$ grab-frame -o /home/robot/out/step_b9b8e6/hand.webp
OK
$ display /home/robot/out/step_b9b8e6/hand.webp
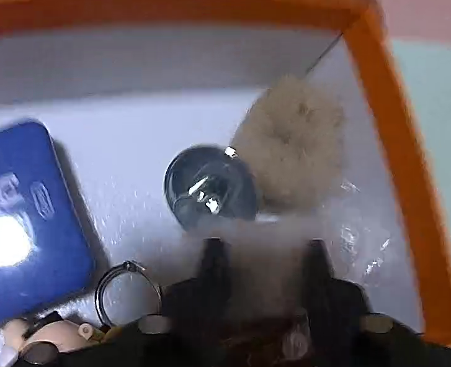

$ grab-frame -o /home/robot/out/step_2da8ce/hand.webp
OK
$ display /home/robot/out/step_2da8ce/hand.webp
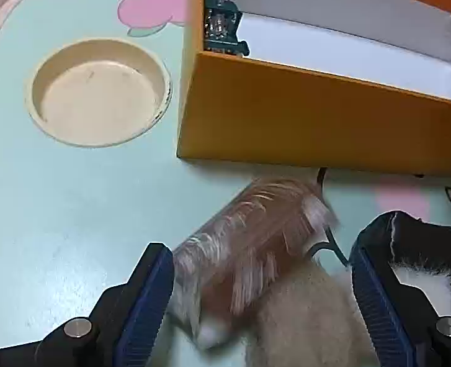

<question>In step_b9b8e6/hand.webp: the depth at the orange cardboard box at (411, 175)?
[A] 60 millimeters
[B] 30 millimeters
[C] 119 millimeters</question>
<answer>C</answer>
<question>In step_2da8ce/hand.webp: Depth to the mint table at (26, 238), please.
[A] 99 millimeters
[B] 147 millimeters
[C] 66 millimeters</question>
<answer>B</answer>
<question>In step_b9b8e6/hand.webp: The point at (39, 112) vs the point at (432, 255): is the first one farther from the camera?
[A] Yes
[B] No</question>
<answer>A</answer>
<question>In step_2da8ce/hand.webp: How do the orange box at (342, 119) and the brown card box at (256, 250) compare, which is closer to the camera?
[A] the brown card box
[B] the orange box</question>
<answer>A</answer>
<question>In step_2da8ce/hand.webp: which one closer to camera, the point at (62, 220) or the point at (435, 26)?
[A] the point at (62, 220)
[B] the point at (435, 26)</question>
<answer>A</answer>
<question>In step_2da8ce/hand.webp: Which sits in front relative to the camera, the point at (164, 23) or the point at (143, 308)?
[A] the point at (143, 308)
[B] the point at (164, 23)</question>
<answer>A</answer>
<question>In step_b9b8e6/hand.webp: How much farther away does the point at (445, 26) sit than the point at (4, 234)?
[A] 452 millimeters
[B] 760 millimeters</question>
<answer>A</answer>
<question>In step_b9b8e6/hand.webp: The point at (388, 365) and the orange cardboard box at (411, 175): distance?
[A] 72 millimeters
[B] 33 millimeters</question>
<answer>A</answer>
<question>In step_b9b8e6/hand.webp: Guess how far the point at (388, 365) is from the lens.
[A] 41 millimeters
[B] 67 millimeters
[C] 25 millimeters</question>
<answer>B</answer>
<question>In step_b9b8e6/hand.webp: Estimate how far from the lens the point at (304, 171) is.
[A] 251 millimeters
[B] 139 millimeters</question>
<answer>B</answer>
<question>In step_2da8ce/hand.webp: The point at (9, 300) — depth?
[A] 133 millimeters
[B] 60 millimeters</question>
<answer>A</answer>
